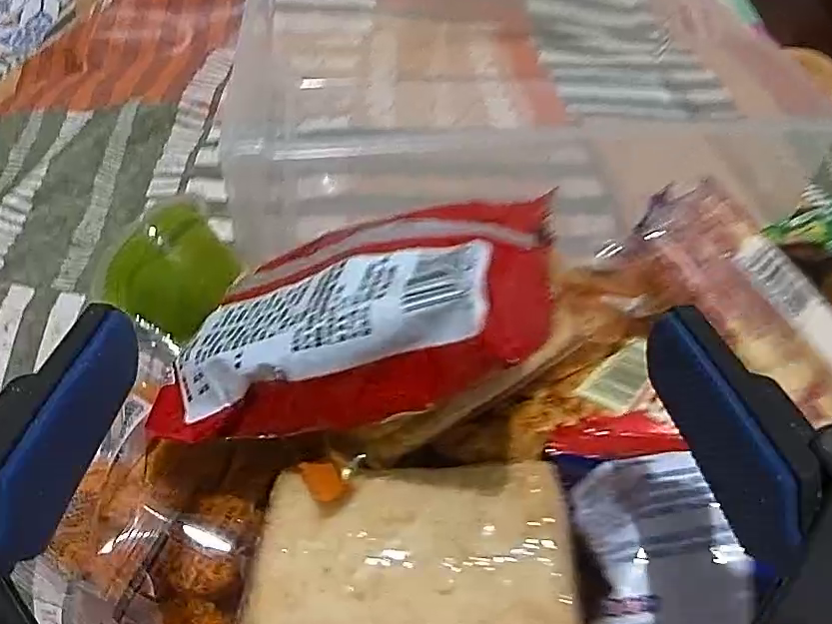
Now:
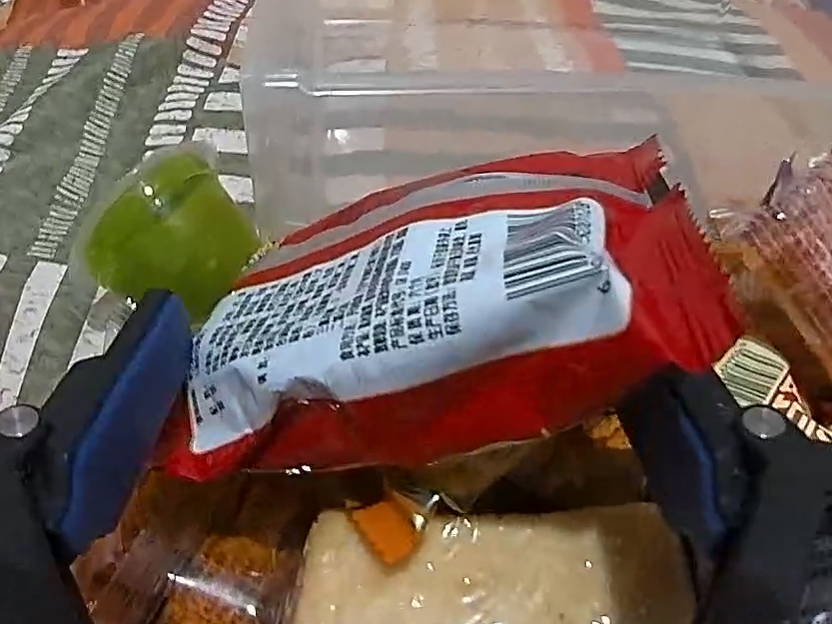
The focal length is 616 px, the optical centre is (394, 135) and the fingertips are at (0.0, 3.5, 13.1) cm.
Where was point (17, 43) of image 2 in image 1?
[30, 107]
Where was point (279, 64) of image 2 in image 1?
[252, 127]
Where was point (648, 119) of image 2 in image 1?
[580, 159]
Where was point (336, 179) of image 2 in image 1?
[306, 218]
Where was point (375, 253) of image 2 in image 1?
[323, 279]
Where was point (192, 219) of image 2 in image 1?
[187, 254]
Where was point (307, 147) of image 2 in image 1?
[279, 194]
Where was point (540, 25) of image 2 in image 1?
[491, 77]
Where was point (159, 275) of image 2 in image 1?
[160, 299]
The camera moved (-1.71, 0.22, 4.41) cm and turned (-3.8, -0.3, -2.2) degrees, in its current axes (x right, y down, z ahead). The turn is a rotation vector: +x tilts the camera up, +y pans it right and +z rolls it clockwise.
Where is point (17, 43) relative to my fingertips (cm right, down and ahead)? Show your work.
Same point in image 1: (30, 107)
Lens distortion: too large to triangulate
Estimated depth ≈ 26.9 cm
Right of the camera ≈ -19.2 cm
Down from the camera ≈ -4.7 cm
From the fingertips = (right, down, depth) − fingertips = (-19.2, -4.7, 26.9) − (0.0, 3.5, 13.1) = (-19.2, -8.2, 13.8) cm
Between the fingers? no
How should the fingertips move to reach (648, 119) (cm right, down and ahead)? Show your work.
Same point in image 1: (580, 159)
Lens distortion: too large to triangulate
Estimated depth ≈ 16.3 cm
Right of the camera ≈ 7.2 cm
Down from the camera ≈ -0.5 cm
From the fingertips = (right, down, depth) − fingertips = (7.2, -0.5, 16.3) − (0.0, 3.5, 13.1) = (7.2, -4.0, 3.2) cm
Between the fingers? no
